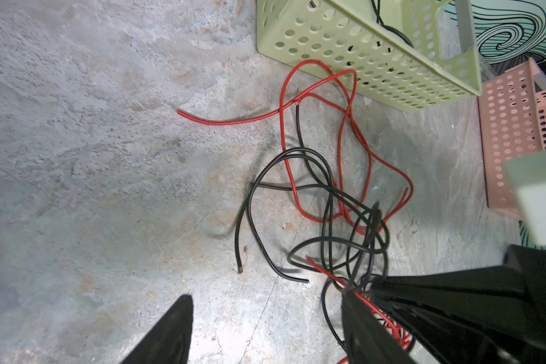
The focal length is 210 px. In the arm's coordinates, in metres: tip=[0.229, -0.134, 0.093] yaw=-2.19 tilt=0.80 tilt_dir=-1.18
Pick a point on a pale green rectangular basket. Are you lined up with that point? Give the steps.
Pale green rectangular basket: pixel (314, 19)
Spot straight below the gripper: (214, 266)
Gap right in the picture ≈ 0.053 m
Gap up in the picture ≈ 0.178 m
Picture right, in the arm's axes = (cos(yaw), sin(yaw)) = (cos(-2.19), sin(-2.19)) = (-0.580, -0.814)
Picture up, in the arm's axes = (-sin(yaw), cos(yaw)) = (0.814, -0.580)
Move = gap right × picture right + gap up × picture up = 0.053 × (-0.580, -0.814) + 0.178 × (0.814, -0.580) = (0.114, -0.146) m
New position = tip + move = (0.229, -0.134) + (0.114, -0.146) = (0.343, -0.280) m
Distance to move = √(0.114² + (-0.146)²) = 0.185 m
Lined up (within 0.02 m)? 0.185 ≥ 0.02, so no
